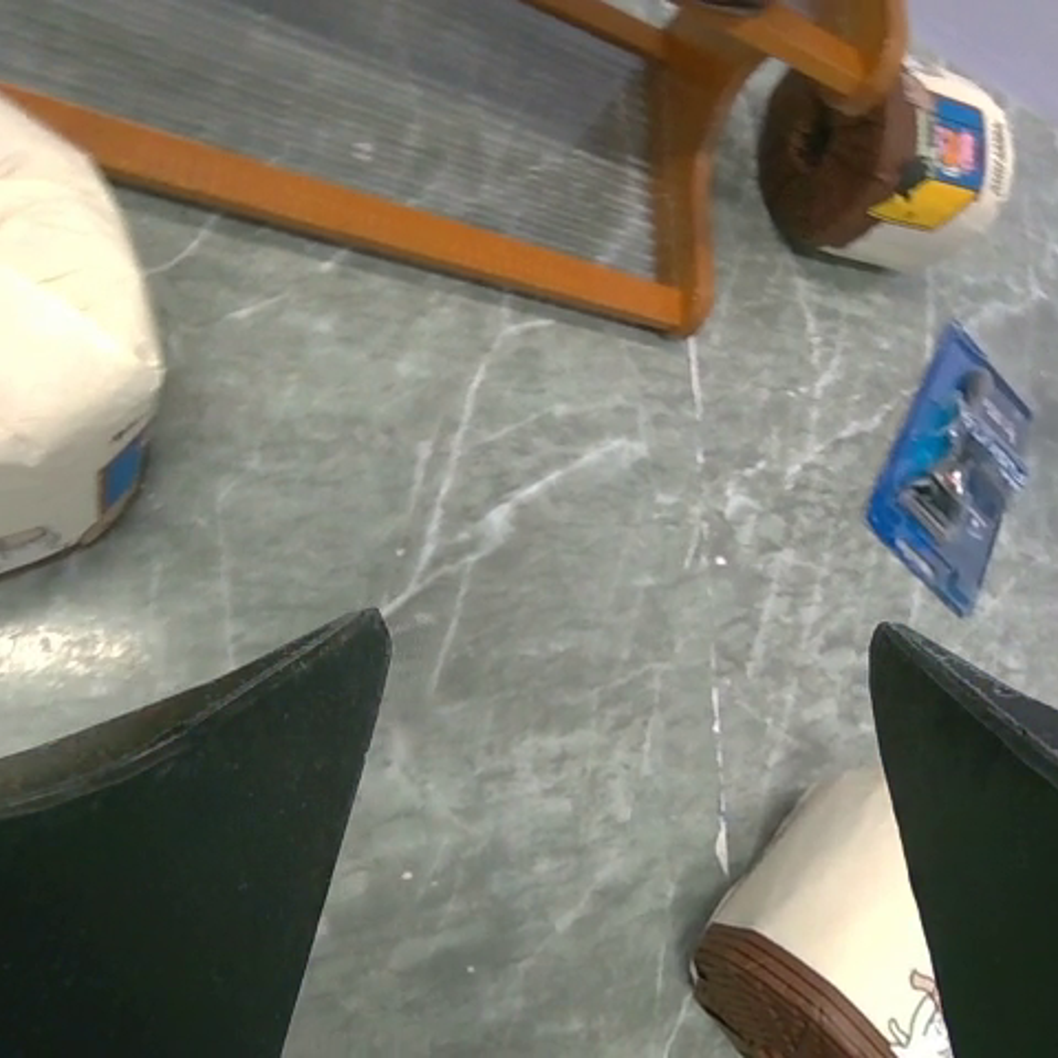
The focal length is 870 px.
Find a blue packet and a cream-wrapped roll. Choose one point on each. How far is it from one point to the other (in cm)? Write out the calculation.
Blue packet: at (953, 474), depth ≈ 54.4 cm
Cream-wrapped roll: at (56, 331), depth ≈ 20.4 cm
Difference across the image ≈ 33.1 cm
Depth difference = 54.4 - 20.4 = 34.0 cm
Distance = √(difference across the image² + depth difference²) = √(33.1² + 34.0²) = 47.5 cm
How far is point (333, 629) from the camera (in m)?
0.13
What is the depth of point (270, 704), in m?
0.11
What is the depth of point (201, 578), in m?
0.31
